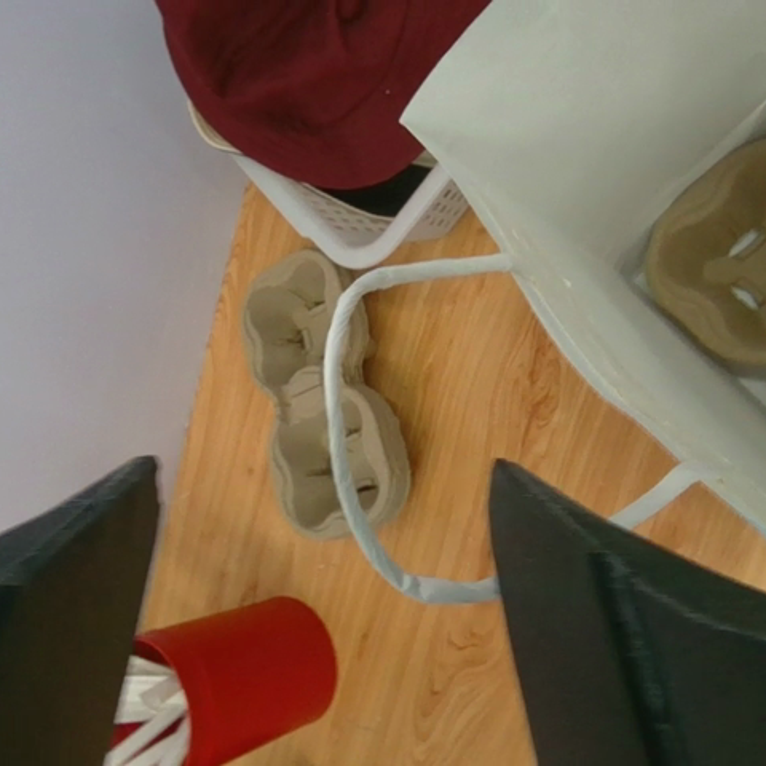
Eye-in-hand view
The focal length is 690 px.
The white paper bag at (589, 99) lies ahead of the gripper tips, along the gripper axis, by 17 centimetres.
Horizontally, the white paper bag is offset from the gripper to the right.
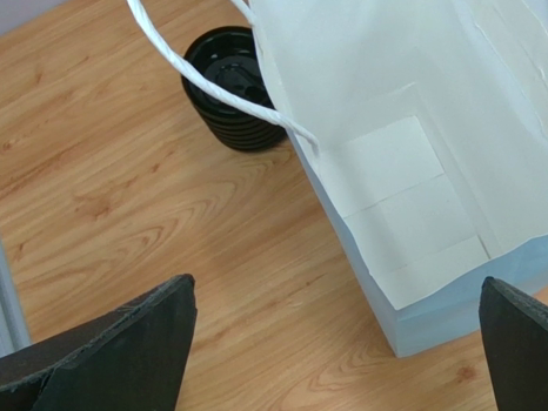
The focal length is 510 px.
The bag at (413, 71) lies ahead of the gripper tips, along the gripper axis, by 30 centimetres.
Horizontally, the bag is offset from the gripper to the right.
